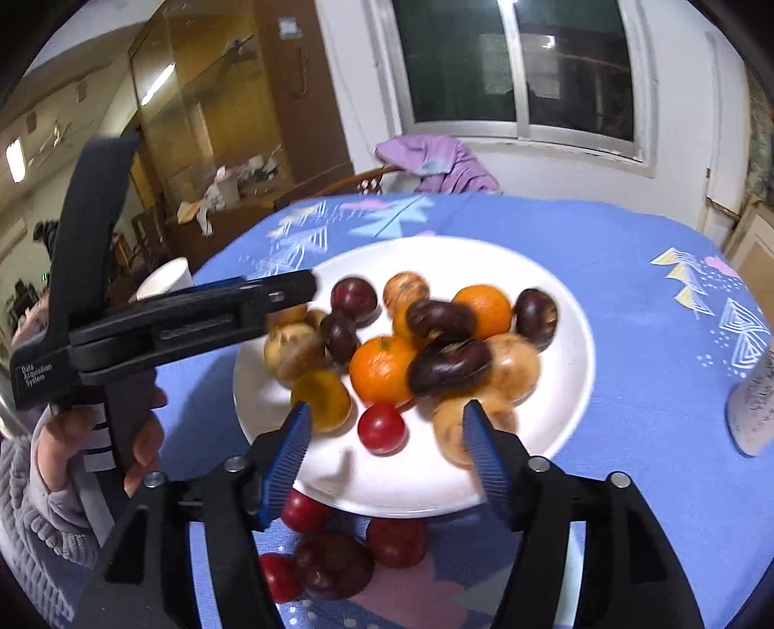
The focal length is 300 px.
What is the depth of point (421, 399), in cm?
18.8
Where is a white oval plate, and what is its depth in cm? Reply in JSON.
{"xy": [409, 483], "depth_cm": 14.3}
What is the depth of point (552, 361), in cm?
18.4
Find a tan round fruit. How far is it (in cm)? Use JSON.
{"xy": [447, 418], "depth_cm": 13.9}
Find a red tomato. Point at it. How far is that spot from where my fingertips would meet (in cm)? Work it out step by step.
Where the fingertips would meet: pixel (391, 411), depth ~ 12.9 cm
Red tomato: pixel (382, 431), depth ~ 15.5 cm
Forward = object depth - fingertip depth = 15.5 - 12.9 = 2.6 cm
Right of the fingertips ~ -0.5 cm
Down from the fingertips ~ 1.8 cm
Distance = sqrt(forward**2 + right**2 + down**2) = sqrt(2.6**2 + (-0.5)**2 + 1.8**2) = 3.2 cm
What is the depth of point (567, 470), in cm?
13.9
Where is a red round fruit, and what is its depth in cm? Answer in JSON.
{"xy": [283, 575], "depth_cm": 10.3}
